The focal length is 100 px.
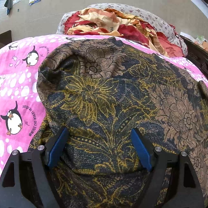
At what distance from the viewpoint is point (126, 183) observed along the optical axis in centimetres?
7.6

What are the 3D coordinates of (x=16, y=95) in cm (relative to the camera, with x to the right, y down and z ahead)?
(-15.1, -1.6, 12.1)

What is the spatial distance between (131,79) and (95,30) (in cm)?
32.6

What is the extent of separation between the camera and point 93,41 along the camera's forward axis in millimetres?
169

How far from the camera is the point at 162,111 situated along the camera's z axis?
137mm

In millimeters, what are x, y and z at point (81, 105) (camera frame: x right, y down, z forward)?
(-26, 1, 116)

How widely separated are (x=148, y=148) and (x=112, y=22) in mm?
651

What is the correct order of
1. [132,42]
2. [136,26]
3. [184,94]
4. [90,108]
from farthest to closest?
1. [136,26]
2. [132,42]
3. [184,94]
4. [90,108]

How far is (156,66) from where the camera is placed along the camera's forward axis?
0.585ft

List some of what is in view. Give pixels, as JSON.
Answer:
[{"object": "pink penguin blanket", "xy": [4, 96]}]

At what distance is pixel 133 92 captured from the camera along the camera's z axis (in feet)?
0.461

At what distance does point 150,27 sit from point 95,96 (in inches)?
32.12

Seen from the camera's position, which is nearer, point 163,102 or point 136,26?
point 163,102

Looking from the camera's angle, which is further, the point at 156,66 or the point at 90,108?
the point at 156,66

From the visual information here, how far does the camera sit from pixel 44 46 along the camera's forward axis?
0.155 meters

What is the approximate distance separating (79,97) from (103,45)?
120 mm

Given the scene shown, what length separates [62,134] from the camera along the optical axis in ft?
0.288

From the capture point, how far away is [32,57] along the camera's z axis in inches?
5.79
